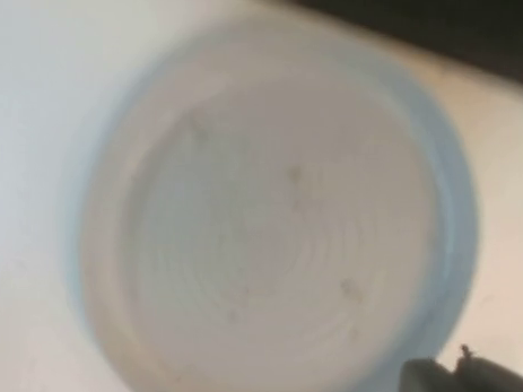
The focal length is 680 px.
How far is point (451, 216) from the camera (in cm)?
30.0
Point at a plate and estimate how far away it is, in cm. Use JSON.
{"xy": [278, 237], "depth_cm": 31.9}
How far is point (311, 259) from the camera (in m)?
0.313
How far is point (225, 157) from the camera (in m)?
0.333
